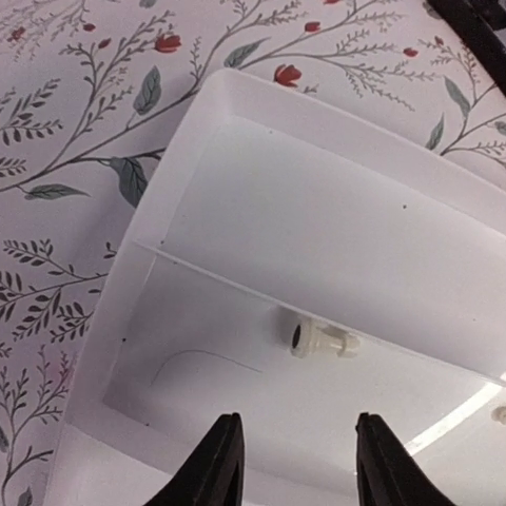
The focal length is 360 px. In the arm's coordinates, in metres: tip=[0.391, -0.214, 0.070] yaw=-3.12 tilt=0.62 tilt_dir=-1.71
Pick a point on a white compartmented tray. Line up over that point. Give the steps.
White compartmented tray: pixel (285, 208)
Where the gripper would land: (286, 386)
Offset right in the image ≈ 0.000 m
Offset up in the image ≈ 0.081 m
Image right, in the arm's axes = (cos(yaw), sin(yaw)) = (cos(-3.12), sin(-3.12)) = (-1.000, -0.022)
Image up, in the arm's axes = (-sin(yaw), cos(yaw)) = (0.022, -1.000)
Move = offset right · image right + offset up · image up = 0.000 · (-1.000, -0.022) + 0.081 · (0.022, -1.000) = (0.002, -0.081) m
New position = tip + move = (0.391, -0.214) + (0.002, -0.081) = (0.393, -0.295) m
Distance to move = √(0.002² + (-0.081)²) = 0.081 m
Lined up before moving (within 0.02 m)? 0.081 ≥ 0.02, so no
